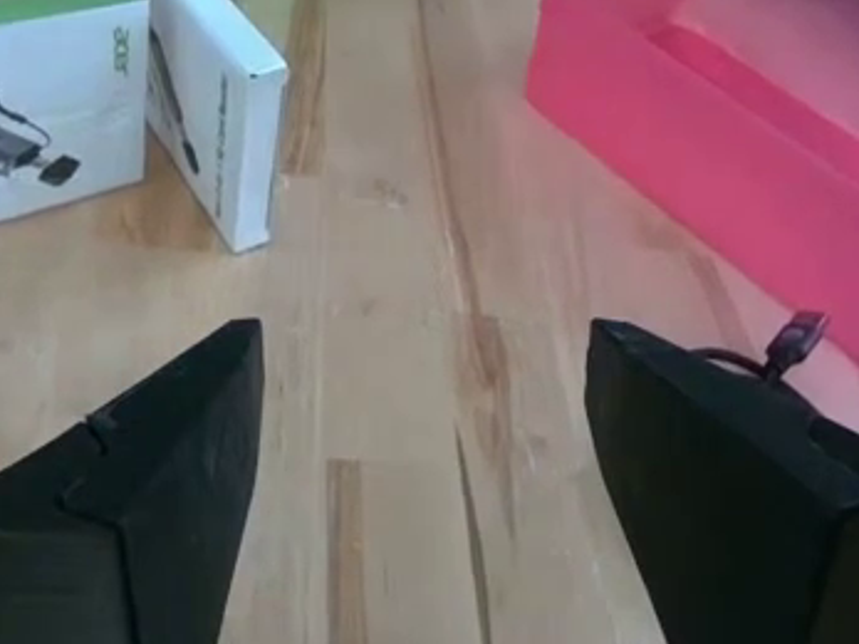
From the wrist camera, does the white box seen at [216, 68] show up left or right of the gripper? Left.
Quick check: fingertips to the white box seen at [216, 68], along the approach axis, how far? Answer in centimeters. 16.4 cm.
